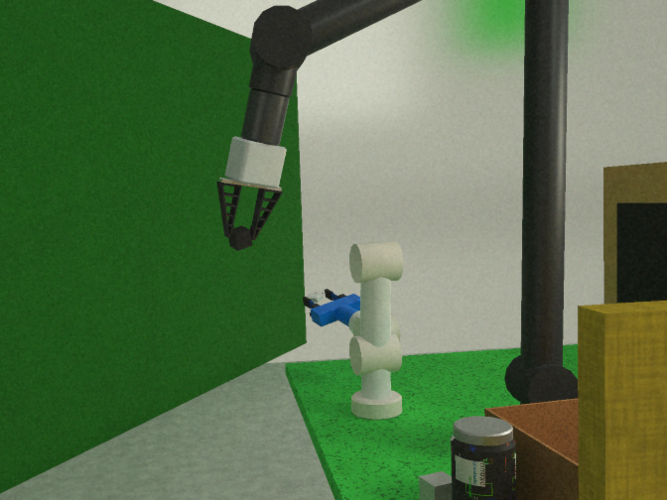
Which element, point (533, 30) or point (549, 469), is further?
point (533, 30)

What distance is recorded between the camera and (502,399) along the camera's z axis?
4.620 feet

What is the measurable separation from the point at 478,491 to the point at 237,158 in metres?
0.55

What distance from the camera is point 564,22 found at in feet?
3.48

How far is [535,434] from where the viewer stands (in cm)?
98.8

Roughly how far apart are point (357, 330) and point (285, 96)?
0.65 m

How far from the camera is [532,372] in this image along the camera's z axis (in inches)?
42.97

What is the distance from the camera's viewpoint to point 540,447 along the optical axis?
833 millimetres

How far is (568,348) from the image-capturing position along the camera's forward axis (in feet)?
6.03

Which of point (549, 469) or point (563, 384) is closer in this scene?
point (549, 469)

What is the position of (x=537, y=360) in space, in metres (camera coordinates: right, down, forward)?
(0.322, 0.175, 1.098)

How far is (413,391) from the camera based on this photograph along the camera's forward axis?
1479 mm

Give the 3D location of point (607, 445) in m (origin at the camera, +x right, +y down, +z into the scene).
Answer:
(0.106, 0.076, 0.269)

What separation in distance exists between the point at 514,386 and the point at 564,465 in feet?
1.13

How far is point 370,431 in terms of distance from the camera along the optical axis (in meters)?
1.24

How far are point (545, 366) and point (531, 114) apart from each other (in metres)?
0.40

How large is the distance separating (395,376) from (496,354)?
0.34 meters

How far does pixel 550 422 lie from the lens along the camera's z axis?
0.99 metres

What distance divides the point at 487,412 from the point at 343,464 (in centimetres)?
26.0

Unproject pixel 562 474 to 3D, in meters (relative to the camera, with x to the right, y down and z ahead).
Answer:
(0.260, 0.257, 0.792)
